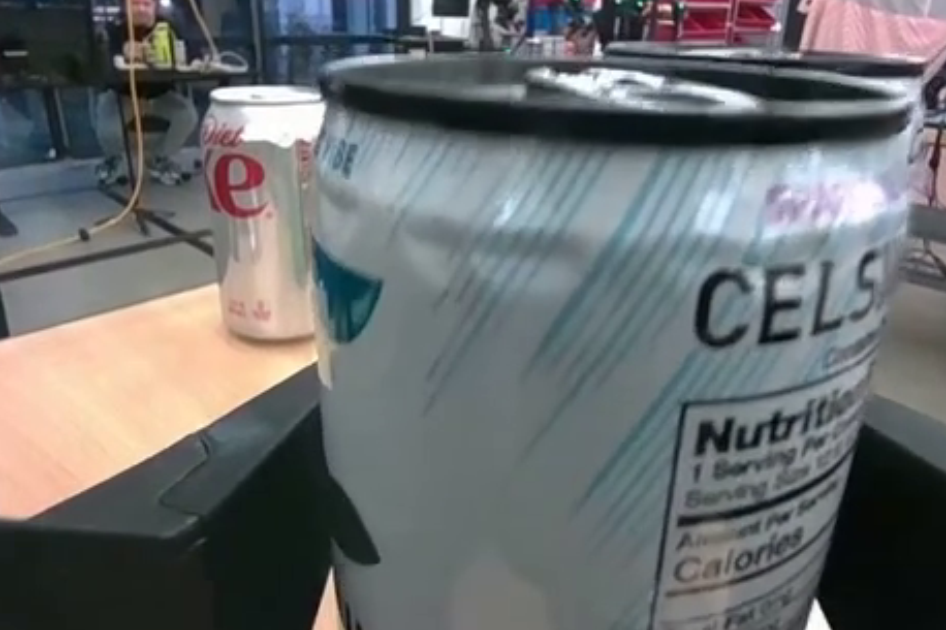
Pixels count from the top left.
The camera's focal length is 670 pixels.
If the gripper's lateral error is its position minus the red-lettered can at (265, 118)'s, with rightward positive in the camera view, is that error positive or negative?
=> positive
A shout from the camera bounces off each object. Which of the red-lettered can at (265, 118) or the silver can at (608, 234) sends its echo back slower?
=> the red-lettered can
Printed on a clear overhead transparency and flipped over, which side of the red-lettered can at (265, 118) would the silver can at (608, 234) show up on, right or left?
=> left
